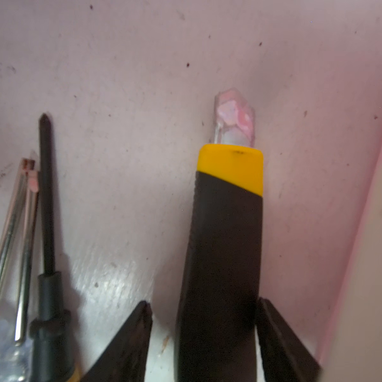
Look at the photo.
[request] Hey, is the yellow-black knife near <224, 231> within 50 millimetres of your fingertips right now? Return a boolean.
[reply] true
